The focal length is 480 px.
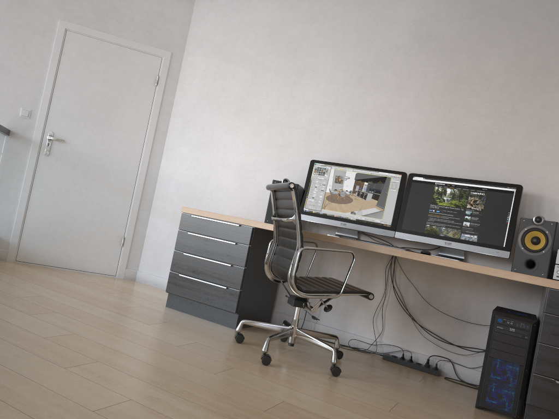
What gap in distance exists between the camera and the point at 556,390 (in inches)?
93.4

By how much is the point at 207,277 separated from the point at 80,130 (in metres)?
1.94

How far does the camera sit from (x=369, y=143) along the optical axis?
3.59 m

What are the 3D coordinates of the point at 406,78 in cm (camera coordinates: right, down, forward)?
(93, -96, 353)

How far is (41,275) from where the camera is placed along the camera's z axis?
3.82 metres

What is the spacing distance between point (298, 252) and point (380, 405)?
85 centimetres

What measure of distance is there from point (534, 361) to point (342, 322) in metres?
1.35

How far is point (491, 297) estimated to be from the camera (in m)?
3.10

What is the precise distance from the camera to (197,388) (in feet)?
6.71

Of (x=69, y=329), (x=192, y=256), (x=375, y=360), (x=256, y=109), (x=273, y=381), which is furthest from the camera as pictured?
(x=256, y=109)

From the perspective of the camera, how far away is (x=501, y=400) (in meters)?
2.50

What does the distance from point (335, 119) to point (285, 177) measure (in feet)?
1.96

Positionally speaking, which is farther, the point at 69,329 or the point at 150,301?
the point at 150,301

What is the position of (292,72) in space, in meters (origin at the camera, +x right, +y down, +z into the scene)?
(0.11, -1.12, 3.97)

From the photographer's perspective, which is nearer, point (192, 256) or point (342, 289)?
point (342, 289)

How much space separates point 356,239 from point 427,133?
3.16 ft

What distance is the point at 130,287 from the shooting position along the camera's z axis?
404cm

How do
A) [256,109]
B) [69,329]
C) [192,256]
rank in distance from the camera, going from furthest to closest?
1. [256,109]
2. [192,256]
3. [69,329]

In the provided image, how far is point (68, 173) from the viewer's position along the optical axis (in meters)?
4.25

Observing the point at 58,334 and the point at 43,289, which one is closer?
the point at 58,334

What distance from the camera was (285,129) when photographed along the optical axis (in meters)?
3.93

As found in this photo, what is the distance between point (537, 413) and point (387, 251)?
1097mm

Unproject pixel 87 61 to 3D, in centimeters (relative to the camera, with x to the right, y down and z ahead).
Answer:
(-169, -130, 428)
